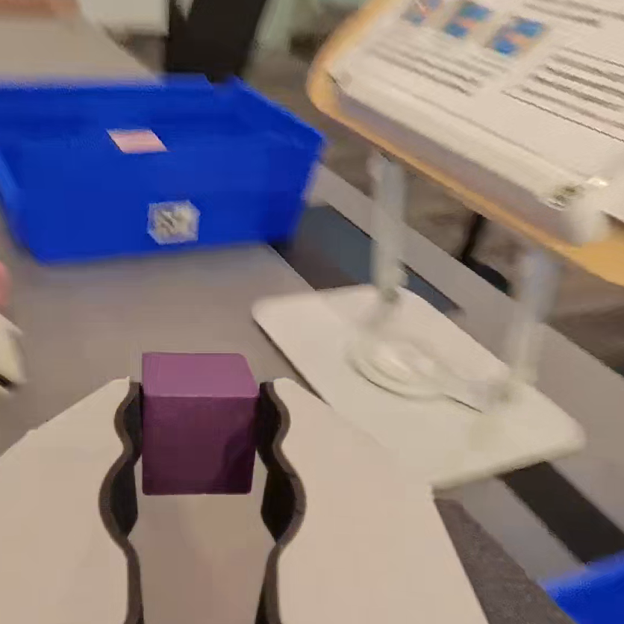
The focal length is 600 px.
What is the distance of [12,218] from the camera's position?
0.50m

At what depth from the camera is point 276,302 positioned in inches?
21.16

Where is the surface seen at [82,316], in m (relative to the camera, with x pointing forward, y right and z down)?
(0.472, -0.187, 0.004)

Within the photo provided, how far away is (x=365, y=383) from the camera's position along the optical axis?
18.02 inches

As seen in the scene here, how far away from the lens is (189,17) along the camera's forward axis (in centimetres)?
166.1

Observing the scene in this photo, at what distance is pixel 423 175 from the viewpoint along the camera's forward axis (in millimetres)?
396

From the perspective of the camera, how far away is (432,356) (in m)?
0.49

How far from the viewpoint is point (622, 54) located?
364mm

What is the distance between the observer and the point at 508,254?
8.682 feet

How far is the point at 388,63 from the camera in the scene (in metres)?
0.45
